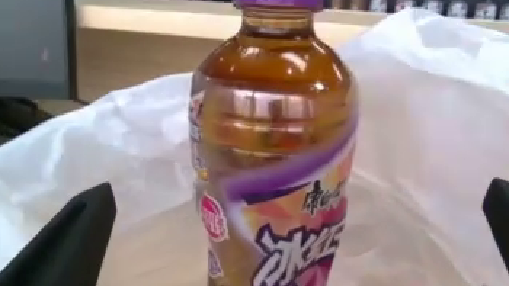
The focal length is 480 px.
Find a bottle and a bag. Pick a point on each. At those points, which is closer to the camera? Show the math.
Bottle: at (272, 93), depth ≈ 16.0 cm
Bag: at (489, 106), depth ≈ 21.1 cm
Compare the depths: 16.0 < 21.1
Closer to the camera: bottle
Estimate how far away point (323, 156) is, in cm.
16.6
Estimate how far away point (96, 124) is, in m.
0.238
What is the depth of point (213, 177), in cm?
17.5
